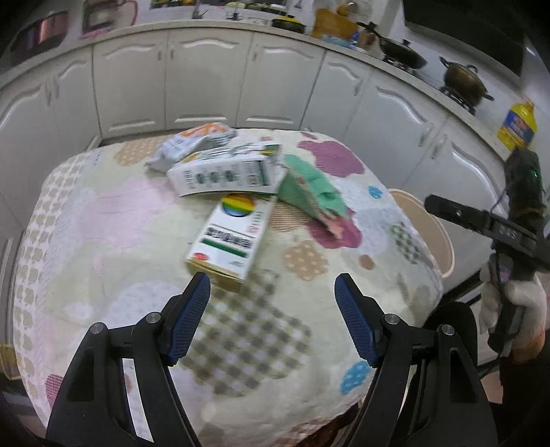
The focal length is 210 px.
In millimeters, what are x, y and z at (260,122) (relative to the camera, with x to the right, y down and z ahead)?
(-82, -686, 1300)

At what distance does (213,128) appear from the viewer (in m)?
0.24

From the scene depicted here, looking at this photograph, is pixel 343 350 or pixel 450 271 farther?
pixel 450 271

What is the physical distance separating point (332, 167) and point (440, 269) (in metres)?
0.40

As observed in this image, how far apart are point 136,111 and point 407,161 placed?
1.43m

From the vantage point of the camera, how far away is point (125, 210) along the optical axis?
0.20m

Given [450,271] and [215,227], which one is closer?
[215,227]

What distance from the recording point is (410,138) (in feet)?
2.11

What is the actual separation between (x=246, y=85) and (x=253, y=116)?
23.2 centimetres

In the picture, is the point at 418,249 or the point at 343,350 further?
the point at 418,249

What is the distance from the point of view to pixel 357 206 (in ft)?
0.96

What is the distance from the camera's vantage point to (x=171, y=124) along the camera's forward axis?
1.10 m

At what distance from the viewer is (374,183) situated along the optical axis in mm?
347

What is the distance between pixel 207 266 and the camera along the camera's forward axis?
157 mm

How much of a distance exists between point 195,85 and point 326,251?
1209 mm

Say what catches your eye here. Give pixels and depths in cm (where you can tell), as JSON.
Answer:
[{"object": "yellow oil bottle", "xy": [518, 124]}, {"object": "green-and-pink cloth", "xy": [311, 192], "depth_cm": 22.2}, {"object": "crumpled grey-orange wrapper", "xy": [189, 144], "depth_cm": 22.3}, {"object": "rainbow disc", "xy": [238, 205], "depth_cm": 20.3}, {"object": "white-and-green carton", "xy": [223, 173], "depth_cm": 18.3}, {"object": "patterned cloth", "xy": [102, 240], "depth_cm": 17.2}]

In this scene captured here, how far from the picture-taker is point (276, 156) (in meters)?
0.18

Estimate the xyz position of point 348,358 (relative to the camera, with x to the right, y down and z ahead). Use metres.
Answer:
(0.069, 0.121, 0.156)
